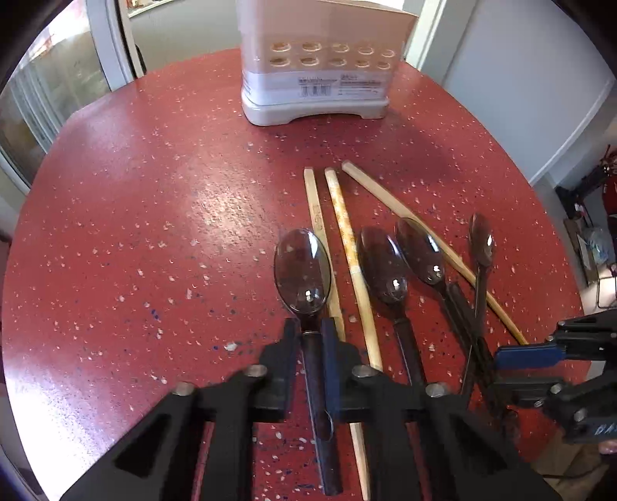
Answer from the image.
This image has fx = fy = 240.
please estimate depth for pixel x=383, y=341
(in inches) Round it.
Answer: 5
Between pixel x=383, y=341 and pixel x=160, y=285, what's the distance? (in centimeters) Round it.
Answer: 15
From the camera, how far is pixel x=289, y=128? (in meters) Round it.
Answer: 0.20
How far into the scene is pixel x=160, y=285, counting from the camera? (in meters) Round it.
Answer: 0.13
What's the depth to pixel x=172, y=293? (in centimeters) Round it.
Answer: 13
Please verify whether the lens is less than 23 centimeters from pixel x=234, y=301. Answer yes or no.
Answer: yes
